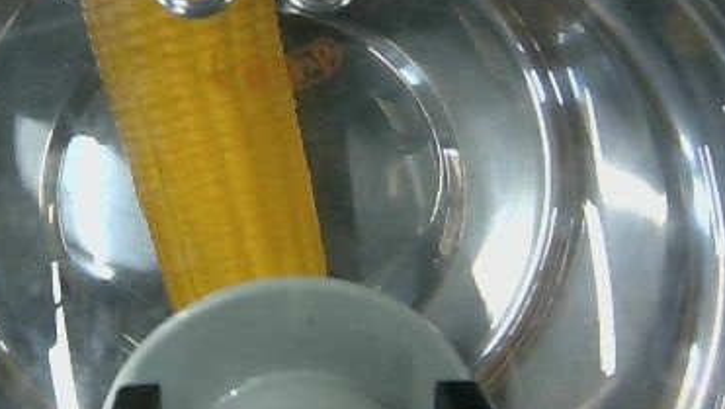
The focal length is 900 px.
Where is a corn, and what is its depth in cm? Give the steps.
Position in the image: (215, 159)
Opposite edges: (117, 124), (291, 80)
Apparent size = √((291 − 117)² + (124 − 80)²) = 179 px
Physical size ≈ 4.7 cm
Distance from the camera = focal length × physical size / apparent size = 900 × 4.7 / 179 = 23.6 cm
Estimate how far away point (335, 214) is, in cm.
29.2
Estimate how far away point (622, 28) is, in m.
0.203
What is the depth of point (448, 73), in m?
0.275
